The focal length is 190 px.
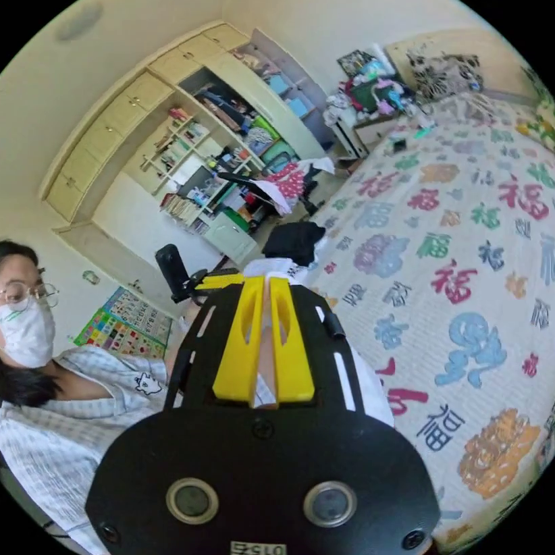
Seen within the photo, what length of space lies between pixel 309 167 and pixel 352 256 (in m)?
0.859

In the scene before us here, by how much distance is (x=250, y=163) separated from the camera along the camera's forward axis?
2.080 m

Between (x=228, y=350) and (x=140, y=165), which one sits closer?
(x=228, y=350)

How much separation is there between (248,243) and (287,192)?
1306mm

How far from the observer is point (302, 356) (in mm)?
71

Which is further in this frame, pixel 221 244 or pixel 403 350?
pixel 221 244

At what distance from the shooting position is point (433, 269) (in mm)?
391

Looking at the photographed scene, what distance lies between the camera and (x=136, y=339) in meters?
1.234

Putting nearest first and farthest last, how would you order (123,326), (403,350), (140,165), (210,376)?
(210,376), (403,350), (123,326), (140,165)

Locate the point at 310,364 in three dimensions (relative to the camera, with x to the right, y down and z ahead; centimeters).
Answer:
(1.3, 3.3, 6.8)

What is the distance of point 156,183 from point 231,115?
1.309m

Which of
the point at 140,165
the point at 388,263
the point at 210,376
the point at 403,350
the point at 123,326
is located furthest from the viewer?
the point at 140,165

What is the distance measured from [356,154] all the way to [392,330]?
6.984ft

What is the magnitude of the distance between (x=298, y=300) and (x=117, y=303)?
6.429ft

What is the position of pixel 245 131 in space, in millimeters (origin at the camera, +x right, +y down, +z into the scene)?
(-367, -1794, 1931)

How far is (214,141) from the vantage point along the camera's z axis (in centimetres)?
215.7

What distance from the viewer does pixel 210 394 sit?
57 millimetres

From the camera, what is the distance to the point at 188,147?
2.000 m

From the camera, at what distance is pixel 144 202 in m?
2.116

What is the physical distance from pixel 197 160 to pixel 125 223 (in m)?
1.348

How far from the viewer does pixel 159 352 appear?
132.3 cm

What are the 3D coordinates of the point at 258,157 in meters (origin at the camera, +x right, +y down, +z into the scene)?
(-0.209, -1.457, 2.061)

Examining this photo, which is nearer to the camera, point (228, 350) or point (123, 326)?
point (228, 350)
